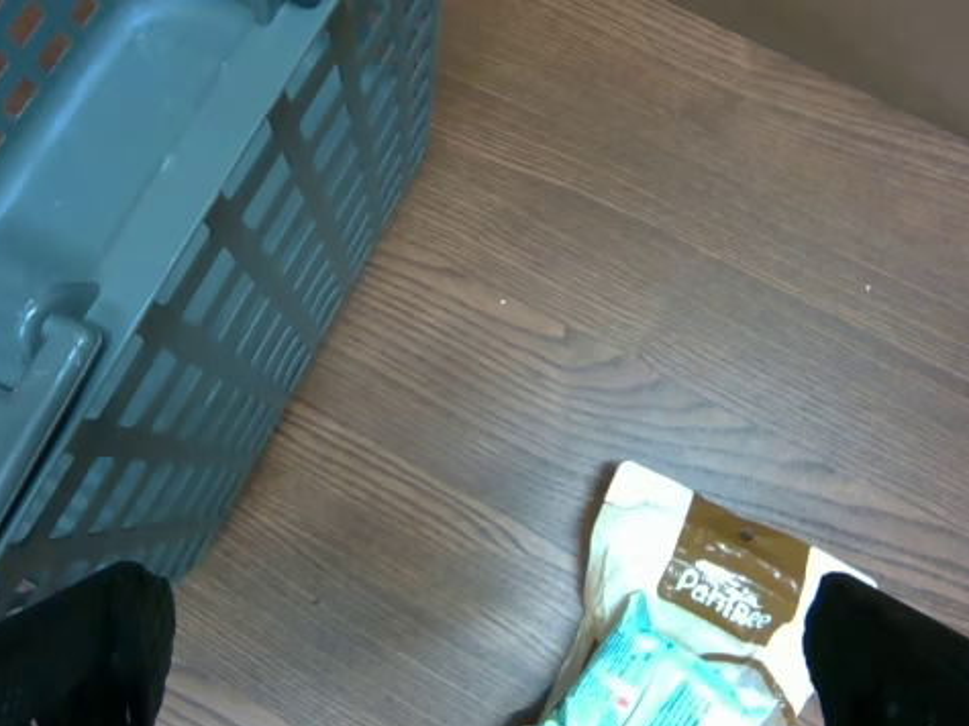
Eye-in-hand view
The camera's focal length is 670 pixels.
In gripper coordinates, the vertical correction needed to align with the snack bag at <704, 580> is 18.3 centimeters down.
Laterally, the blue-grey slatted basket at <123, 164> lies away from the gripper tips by 22.9 centimeters to the left.
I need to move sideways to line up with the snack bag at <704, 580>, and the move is 11.9 centimeters to the right.
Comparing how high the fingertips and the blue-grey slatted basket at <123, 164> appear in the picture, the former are lower.
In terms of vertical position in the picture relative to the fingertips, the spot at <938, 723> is further down.
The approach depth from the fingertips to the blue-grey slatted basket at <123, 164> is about 36.3 centimeters.
